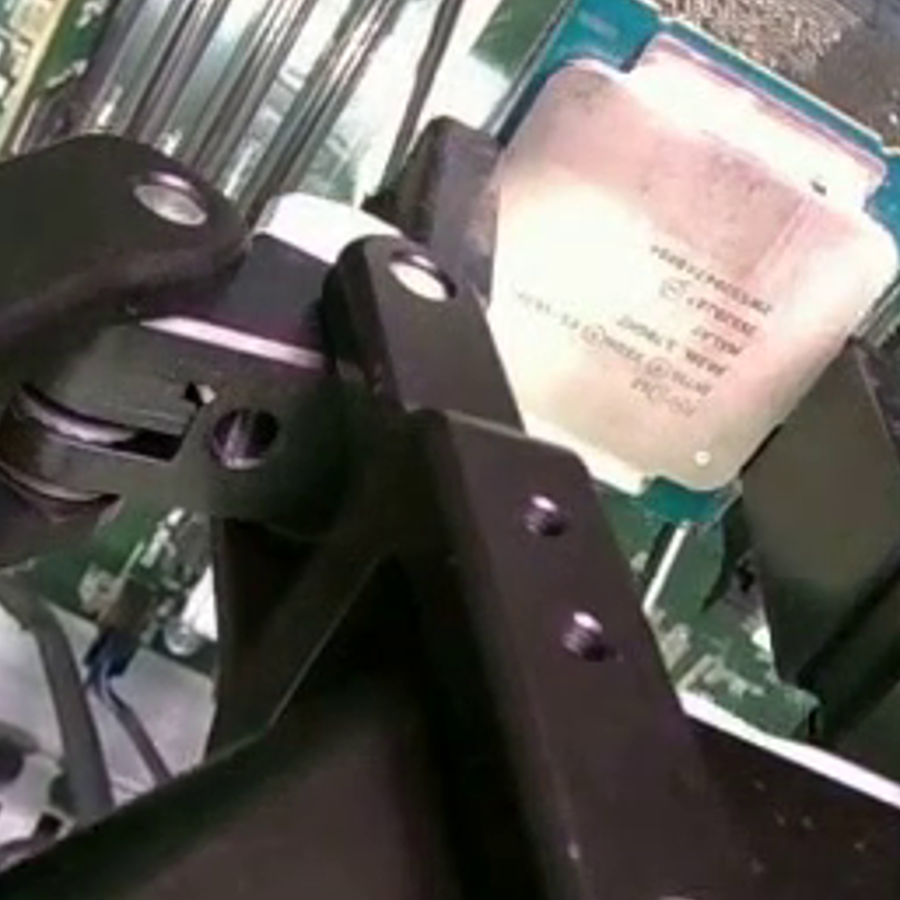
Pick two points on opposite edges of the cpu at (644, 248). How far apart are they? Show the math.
Real span ≈ 4.3 cm
Opposite edges: (502, 162), (829, 359)
Apparent span = √((829 − 502)² + (359 − 162)²) = 382 px
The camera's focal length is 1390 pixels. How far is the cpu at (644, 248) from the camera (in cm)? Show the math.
Depth = focal length × real span ÷ apparent span = 1390 × 4.3 ÷ 382 = 15.6 cm
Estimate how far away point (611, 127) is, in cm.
14.4
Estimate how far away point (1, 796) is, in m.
0.290
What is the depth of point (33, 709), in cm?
29.1
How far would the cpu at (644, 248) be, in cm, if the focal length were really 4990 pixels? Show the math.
Depth = focal length × real span ÷ apparent span = 4990 × 4.3 ÷ 382 = 56.2 cm
